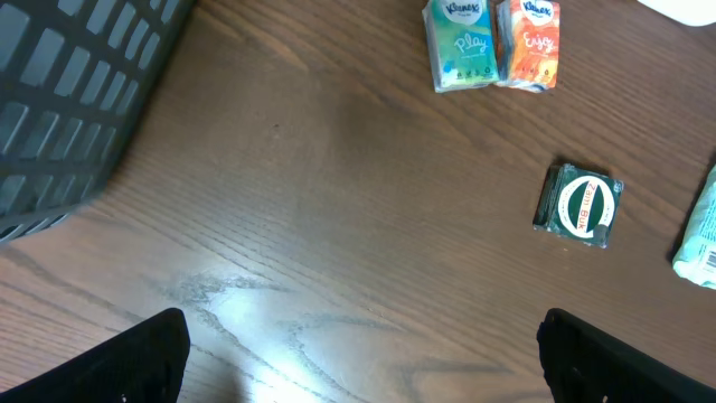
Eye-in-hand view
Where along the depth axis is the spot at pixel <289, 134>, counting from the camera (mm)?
Approx. 316 millimeters.
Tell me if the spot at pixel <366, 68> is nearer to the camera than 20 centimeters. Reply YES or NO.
NO.
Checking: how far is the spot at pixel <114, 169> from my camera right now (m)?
Approx. 0.301 meters.
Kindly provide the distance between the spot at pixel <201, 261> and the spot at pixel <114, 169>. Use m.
Approx. 0.105 meters.
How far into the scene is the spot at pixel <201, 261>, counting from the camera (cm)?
Approx. 31.1 centimeters.
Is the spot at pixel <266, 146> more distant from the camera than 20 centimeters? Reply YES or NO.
YES.
